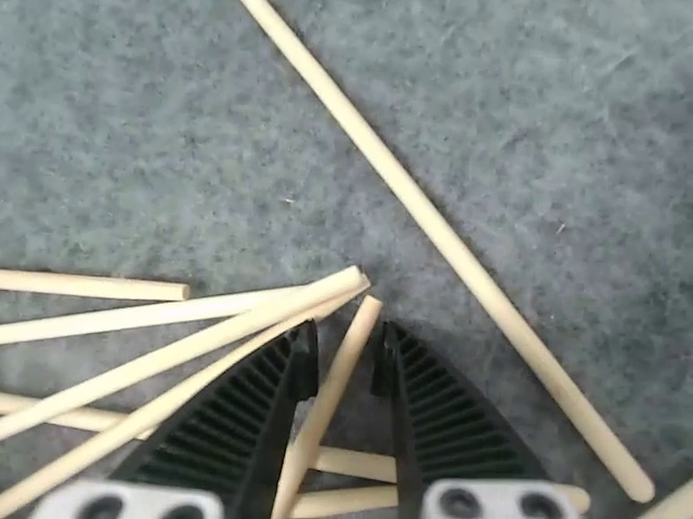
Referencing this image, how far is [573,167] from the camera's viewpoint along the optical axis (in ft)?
0.483

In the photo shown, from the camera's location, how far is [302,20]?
0.541 ft

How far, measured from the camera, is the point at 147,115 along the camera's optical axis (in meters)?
0.167

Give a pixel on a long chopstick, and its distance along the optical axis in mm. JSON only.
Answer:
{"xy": [433, 227], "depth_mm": 143}

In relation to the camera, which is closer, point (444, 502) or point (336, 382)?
point (444, 502)

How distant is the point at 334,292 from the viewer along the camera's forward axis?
14.3cm

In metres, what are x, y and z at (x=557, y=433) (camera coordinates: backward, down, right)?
(-0.138, 0.050, 0.060)

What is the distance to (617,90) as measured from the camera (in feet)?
0.486

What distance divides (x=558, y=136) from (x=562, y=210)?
23mm

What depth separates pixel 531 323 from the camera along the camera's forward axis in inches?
5.68

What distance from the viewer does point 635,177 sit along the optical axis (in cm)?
14.4

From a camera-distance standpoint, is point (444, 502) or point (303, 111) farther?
point (303, 111)

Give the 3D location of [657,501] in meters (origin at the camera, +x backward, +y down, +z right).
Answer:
(-0.133, 0.067, 0.086)

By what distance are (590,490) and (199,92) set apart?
0.551 feet

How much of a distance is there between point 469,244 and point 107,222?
119mm

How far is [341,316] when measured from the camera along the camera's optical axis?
15.0cm

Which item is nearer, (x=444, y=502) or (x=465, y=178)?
(x=444, y=502)

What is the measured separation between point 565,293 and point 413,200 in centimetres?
5.2
